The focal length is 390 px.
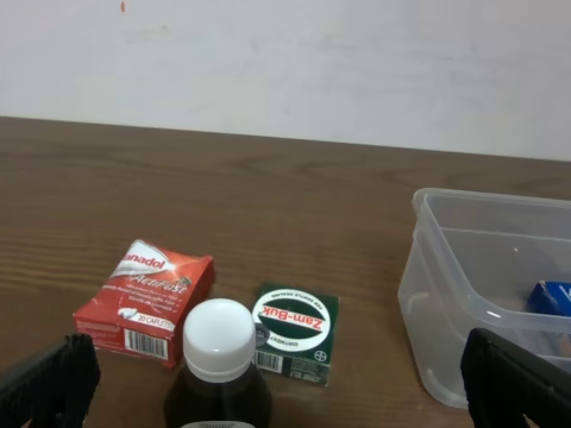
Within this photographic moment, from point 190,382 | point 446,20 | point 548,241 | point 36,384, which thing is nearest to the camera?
point 36,384

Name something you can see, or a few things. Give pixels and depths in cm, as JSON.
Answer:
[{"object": "dark bottle", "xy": [219, 356], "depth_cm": 15.0}]

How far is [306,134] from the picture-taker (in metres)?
0.608

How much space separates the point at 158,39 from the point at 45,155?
218 millimetres

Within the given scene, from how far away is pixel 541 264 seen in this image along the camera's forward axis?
0.338m

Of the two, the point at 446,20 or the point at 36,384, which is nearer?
the point at 36,384

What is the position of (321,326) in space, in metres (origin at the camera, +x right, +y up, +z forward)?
(0.025, -0.079, 0.273)

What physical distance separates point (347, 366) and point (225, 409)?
135mm

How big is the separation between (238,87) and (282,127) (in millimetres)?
90

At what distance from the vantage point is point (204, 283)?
302 millimetres

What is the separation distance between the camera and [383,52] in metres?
0.544

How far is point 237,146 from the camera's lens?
572mm

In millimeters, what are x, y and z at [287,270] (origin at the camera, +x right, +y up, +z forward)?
(1, -52, 357)

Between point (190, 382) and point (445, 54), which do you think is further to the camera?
point (445, 54)

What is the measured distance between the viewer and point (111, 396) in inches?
9.45

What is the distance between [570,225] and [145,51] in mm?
535

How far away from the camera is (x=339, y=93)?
573mm

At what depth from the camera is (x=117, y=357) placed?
0.264 metres
